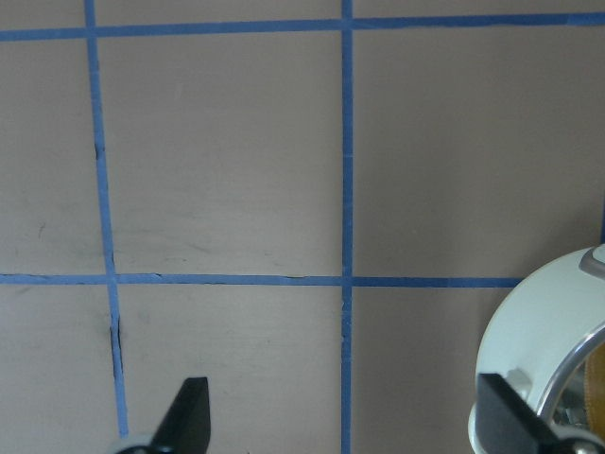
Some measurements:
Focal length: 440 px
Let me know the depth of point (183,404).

It's 5.0 inches away.

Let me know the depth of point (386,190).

It's 16.2 inches away.

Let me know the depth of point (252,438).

It's 18.2 inches away.

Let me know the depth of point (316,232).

It's 16.6 inches away.

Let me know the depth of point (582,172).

It's 15.6 inches away.

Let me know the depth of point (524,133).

It's 15.6 inches away.

